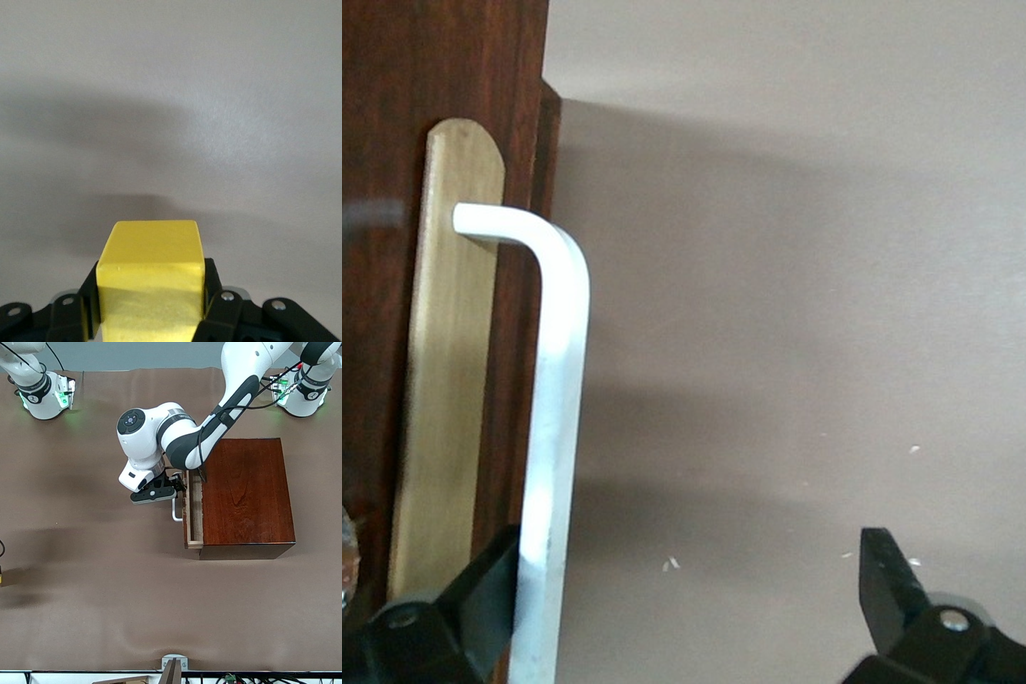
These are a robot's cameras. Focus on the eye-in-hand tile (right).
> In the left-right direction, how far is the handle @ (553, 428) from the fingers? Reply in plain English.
Centering the tool tip on the handle @ (553, 428) calls for a sideways translation of 3 cm to the left.
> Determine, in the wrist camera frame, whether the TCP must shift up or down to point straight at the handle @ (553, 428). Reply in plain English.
In the wrist camera image, pointing straight at the handle @ (553, 428) requires the gripper to move up.
